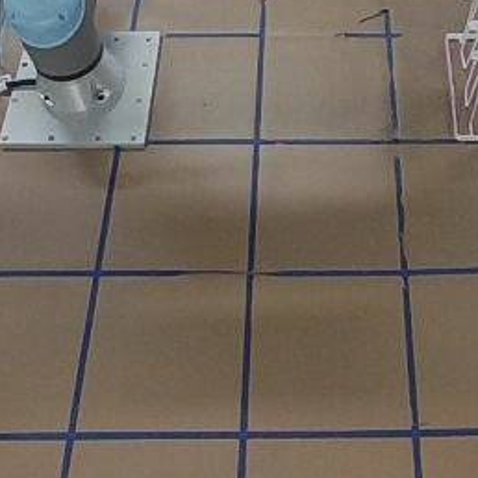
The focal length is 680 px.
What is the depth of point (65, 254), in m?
1.080
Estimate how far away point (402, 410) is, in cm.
95.8
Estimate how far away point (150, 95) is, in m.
1.221
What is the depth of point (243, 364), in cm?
99.5
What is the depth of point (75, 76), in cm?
113.0
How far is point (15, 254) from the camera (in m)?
1.081
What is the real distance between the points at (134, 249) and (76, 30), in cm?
35.1
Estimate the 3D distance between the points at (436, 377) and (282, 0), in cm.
76.5
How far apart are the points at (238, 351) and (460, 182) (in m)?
0.452
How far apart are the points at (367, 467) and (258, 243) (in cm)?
36.8
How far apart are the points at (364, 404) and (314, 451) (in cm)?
9.3
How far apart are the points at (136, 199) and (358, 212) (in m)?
0.366
